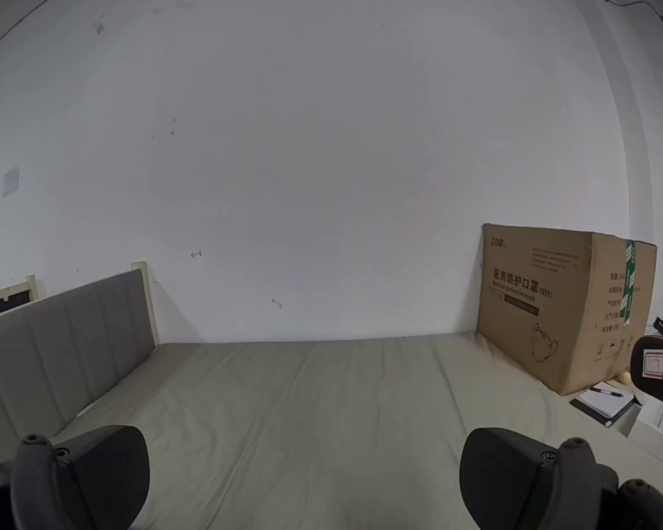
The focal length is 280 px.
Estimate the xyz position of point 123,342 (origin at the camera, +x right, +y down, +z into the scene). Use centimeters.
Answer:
(-76.0, 27.2, 81.6)

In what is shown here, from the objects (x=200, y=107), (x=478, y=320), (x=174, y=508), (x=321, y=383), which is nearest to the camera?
(x=174, y=508)

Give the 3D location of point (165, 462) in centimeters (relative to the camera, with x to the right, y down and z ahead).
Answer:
(-34.8, 41.6, 42.5)

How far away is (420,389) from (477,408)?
181 mm

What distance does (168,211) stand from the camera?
1.05 m

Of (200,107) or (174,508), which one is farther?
(200,107)

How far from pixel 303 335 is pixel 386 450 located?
691 millimetres

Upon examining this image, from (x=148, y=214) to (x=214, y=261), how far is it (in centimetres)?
38.1

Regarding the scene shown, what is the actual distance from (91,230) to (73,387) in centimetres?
83.6

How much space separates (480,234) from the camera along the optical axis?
1.14 metres

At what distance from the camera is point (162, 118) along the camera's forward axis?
987 mm

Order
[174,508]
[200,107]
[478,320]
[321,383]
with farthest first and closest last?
[478,320] > [200,107] > [321,383] > [174,508]

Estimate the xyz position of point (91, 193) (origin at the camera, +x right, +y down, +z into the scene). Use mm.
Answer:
(-1135, -383, 998)

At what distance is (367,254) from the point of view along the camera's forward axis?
112.5cm

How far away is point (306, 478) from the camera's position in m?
0.43

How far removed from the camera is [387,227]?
3.655ft

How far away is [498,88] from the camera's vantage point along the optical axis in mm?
1044

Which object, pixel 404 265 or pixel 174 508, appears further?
pixel 404 265

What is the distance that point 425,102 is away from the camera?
3.437ft

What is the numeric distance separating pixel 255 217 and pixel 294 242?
0.600 ft

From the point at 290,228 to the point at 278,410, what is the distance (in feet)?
2.24

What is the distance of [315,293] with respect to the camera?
113.3 centimetres
